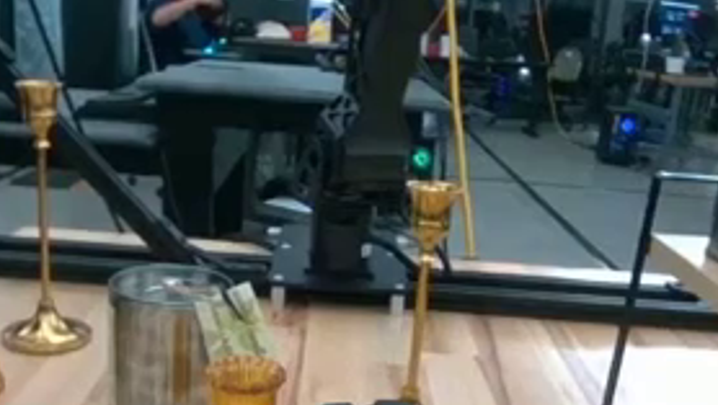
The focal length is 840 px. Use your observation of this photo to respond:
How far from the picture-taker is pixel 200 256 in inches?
30.21

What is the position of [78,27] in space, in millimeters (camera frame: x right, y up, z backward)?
(-1721, 1066, -5122)

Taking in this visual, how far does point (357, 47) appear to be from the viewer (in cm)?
69.6

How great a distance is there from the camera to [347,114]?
0.71m

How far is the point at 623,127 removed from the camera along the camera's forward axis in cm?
566.0

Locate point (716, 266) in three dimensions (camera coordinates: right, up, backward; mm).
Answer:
(172, -32, -420)

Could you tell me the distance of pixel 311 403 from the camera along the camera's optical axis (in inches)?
21.91

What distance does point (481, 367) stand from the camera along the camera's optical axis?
647 millimetres

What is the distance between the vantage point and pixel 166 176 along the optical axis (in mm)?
1249

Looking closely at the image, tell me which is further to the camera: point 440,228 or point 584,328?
point 584,328

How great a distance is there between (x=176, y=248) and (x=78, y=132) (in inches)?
5.30

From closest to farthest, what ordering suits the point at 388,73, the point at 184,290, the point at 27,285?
the point at 184,290, the point at 388,73, the point at 27,285

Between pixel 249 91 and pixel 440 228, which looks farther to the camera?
pixel 249 91

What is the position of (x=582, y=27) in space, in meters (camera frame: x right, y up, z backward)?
(1.403, 1.099, -5.618)

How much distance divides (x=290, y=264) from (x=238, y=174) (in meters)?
0.57

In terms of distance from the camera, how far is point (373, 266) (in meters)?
0.78

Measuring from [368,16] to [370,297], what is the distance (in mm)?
243

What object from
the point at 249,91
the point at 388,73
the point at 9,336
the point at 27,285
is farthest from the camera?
the point at 249,91

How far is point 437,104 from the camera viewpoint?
50.80 inches

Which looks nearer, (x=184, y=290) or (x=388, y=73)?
(x=184, y=290)

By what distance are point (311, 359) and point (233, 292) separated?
0.17 meters

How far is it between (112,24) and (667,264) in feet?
17.60

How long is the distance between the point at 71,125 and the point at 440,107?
0.69m
